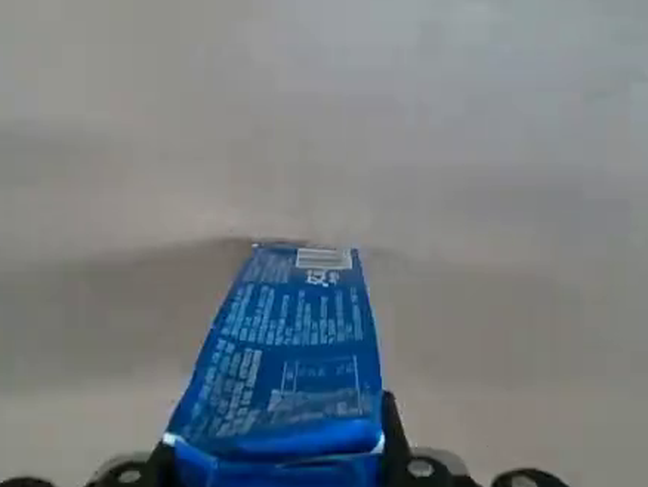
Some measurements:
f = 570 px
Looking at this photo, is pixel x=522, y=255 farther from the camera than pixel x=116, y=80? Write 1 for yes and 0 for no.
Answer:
1
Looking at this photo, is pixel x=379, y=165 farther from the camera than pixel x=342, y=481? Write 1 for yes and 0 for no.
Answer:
1
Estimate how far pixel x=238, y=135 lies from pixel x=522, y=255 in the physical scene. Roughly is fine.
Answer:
Around 20 centimeters, point to point.
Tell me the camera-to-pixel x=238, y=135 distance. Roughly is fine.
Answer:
Looks like 30 centimeters.
